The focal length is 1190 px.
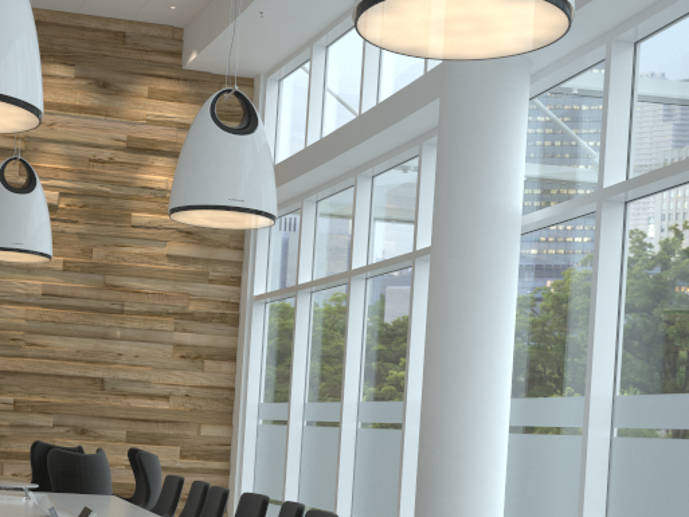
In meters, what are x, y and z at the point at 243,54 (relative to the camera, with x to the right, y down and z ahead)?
(-1.29, -2.55, 15.45)

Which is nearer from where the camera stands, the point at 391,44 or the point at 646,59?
the point at 391,44

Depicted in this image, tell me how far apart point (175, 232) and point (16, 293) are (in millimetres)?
2236

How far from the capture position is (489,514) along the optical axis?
28.6ft

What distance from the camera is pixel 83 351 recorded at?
15280 mm

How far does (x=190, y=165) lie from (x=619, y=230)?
10.7 ft

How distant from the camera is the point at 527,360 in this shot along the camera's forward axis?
31.3 feet

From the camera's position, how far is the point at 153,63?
16009mm

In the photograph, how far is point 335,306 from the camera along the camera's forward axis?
1364 cm

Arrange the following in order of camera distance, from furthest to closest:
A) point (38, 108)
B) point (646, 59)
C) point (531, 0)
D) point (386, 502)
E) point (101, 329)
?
point (101, 329) > point (386, 502) > point (646, 59) > point (38, 108) > point (531, 0)

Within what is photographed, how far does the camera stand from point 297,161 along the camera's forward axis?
13.7 metres

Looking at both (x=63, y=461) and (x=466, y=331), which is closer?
(x=466, y=331)

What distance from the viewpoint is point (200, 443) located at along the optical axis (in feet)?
51.1

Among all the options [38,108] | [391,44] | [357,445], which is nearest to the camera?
[391,44]

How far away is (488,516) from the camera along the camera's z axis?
8713 millimetres

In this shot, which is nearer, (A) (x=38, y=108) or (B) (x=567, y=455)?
(A) (x=38, y=108)

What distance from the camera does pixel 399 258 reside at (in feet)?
38.6

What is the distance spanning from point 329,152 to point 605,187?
4773mm

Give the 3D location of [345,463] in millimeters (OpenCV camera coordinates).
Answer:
(25, 2178, 12602)

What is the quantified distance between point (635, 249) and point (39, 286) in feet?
29.7

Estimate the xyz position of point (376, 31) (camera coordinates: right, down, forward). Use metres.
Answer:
(0.12, -0.93, 5.17)

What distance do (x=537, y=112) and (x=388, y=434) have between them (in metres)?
3.67

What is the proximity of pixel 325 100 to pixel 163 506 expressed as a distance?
19.9 ft
